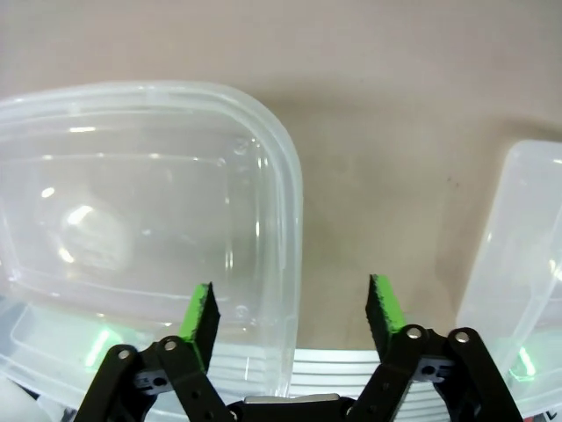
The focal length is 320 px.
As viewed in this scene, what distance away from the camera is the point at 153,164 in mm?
200

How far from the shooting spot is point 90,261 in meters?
0.234

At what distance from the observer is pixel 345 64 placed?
0.171m

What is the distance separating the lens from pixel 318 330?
0.802 feet

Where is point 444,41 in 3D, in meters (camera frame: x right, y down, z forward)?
(0.102, -0.110, 0.160)

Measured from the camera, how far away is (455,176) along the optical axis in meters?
0.191

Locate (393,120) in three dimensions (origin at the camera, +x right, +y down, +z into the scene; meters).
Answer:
(0.069, -0.059, 0.182)

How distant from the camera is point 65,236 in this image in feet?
0.743

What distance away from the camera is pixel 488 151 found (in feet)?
0.600

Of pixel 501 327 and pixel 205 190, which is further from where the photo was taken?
pixel 501 327

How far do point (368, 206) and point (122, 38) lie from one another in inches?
7.84

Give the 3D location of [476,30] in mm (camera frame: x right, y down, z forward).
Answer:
(127, -121, 153)

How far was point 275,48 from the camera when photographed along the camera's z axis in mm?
170

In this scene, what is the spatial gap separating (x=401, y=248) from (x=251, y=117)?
0.134 m

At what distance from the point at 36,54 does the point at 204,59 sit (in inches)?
5.80

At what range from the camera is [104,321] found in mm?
260

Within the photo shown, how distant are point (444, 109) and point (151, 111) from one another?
0.188 m

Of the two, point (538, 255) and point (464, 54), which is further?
point (538, 255)

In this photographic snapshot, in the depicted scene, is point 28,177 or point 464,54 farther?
point 28,177

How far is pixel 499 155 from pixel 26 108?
360mm

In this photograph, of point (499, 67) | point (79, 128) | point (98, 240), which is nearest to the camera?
point (499, 67)

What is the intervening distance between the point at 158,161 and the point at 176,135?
0.071ft

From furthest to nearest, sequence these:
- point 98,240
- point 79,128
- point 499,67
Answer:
point 98,240
point 79,128
point 499,67
